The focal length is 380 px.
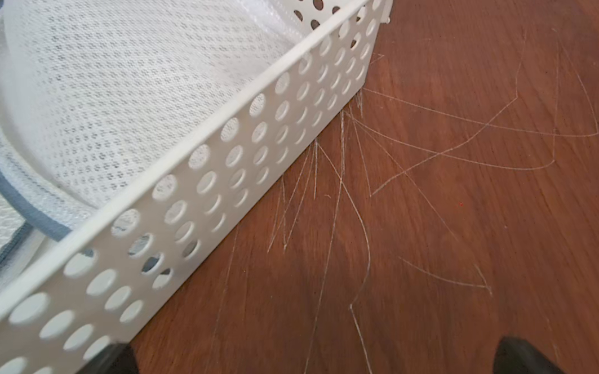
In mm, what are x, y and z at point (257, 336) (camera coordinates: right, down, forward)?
(-17, 56, 163)

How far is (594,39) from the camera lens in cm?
27.7

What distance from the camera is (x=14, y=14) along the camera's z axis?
17.8 centimetres

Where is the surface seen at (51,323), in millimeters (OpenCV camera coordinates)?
(-74, 37, 122)

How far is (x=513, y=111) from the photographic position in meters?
0.233

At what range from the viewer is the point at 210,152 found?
0.434 feet

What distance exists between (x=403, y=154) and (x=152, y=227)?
0.138 m

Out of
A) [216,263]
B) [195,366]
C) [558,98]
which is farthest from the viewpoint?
[558,98]

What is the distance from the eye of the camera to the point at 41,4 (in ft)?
0.565

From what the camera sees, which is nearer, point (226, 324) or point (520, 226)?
point (226, 324)

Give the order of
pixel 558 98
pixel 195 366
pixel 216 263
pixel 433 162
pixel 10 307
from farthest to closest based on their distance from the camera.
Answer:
pixel 558 98
pixel 433 162
pixel 216 263
pixel 195 366
pixel 10 307

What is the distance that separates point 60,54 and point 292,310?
5.80 inches

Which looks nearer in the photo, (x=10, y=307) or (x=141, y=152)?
(x=10, y=307)

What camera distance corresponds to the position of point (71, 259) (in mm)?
112

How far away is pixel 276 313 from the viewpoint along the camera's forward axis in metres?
0.168

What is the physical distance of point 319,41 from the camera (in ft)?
0.496

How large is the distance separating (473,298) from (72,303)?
0.157 meters

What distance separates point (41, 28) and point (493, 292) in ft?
0.770

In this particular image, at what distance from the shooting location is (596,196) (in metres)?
0.204

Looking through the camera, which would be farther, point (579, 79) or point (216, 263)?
point (579, 79)

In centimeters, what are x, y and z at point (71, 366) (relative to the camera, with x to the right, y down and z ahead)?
(-7.9, 5.8, 14.3)

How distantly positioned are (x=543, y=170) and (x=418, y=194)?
7.9 cm

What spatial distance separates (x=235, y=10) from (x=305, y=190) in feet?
0.293
